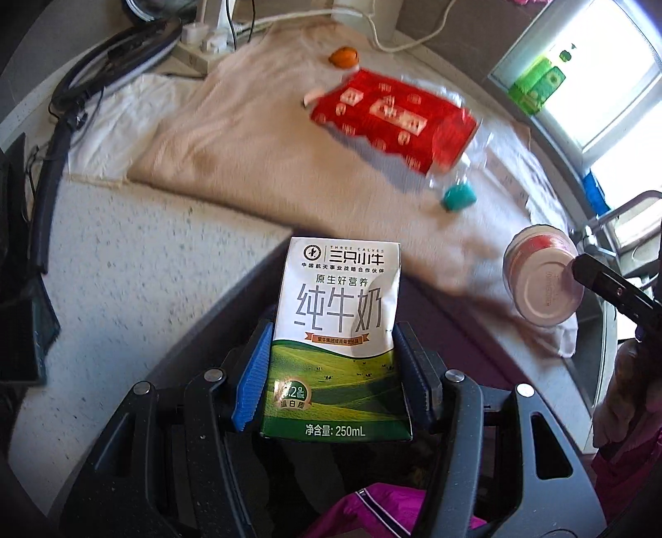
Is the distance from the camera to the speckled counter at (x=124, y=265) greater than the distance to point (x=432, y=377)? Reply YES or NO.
YES.
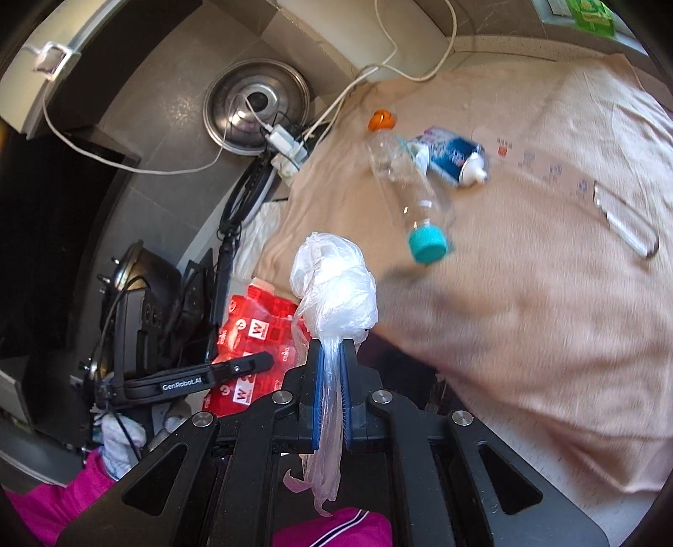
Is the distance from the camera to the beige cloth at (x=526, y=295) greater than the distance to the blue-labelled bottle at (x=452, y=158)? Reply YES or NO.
NO.
